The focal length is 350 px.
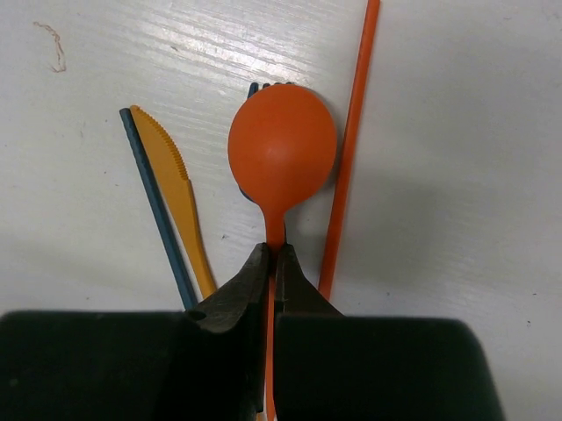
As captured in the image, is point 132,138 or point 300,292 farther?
point 132,138

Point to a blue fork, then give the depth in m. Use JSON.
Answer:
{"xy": [255, 88], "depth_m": 0.133}

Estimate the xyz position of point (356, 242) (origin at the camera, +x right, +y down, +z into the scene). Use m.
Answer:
(0.029, 0.015, 0.149)

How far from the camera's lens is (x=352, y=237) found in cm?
14.9

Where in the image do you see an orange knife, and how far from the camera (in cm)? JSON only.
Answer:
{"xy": [174, 196], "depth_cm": 15.3}

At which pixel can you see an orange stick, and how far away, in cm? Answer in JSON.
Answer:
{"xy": [350, 157], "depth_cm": 13.6}

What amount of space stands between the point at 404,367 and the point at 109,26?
0.513 ft

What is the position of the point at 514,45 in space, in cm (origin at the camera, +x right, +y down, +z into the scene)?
(7.7, -5.6, 11.7)

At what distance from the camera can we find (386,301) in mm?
157

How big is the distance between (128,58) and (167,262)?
9.2cm

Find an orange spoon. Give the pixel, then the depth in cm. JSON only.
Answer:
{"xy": [283, 153], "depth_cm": 12.3}

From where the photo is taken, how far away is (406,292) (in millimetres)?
154

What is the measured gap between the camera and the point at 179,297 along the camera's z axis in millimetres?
173

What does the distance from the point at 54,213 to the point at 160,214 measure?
57mm

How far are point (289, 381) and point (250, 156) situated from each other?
10.3 centimetres

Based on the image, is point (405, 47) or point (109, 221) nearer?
point (405, 47)

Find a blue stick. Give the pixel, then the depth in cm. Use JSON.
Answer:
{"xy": [156, 208], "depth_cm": 15.5}

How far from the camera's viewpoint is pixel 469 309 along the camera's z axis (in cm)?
15.2

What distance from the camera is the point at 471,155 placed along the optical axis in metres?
0.131

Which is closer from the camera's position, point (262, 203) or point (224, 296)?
point (224, 296)

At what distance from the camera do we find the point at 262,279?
0.103 meters

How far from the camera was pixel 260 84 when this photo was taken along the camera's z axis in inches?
5.24
